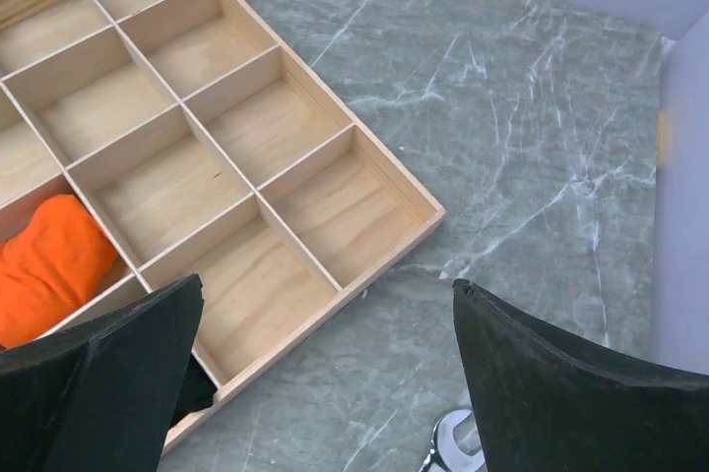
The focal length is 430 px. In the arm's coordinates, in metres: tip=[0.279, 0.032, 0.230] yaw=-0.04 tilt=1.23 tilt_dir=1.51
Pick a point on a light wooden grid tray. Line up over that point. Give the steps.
Light wooden grid tray: pixel (143, 105)
Going straight down, the gripper lands at: (316, 350)
Offset right in the picture: about -0.178 m
Offset up in the picture: about 0.234 m
Picture right, in the arm's axes = (cos(yaw), sin(yaw)) = (cos(-0.04), sin(-0.04)) = (0.999, -0.040)
Picture up, in the arm's axes = (-sin(yaw), cos(yaw)) = (0.040, 0.999)
Move = offset right * picture right + offset up * picture up = -0.178 * (0.999, -0.040) + 0.234 * (0.040, 0.999) = (-0.168, 0.241) m
Goal = tip + move = (0.279, 0.032) + (-0.168, 0.241) = (0.111, 0.273) m
Length of the move = sqrt((-0.168)^2 + 0.241^2) = 0.294 m
Lined up before moving (within 0.02 m)? 0.294 >= 0.02, so no
